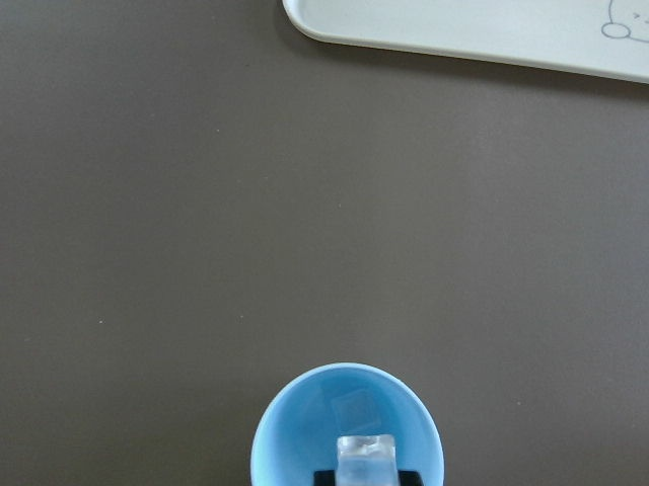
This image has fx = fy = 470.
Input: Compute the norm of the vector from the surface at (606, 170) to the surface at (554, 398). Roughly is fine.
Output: 15cm
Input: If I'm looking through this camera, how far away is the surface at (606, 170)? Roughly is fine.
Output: 30cm
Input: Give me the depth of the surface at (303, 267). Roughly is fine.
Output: 29cm
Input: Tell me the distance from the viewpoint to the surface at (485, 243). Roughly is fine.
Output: 29cm
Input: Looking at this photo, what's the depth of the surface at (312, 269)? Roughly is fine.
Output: 28cm
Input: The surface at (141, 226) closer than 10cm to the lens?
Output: no
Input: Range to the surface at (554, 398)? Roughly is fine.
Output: 27cm
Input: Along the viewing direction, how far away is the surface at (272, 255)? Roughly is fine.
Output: 29cm
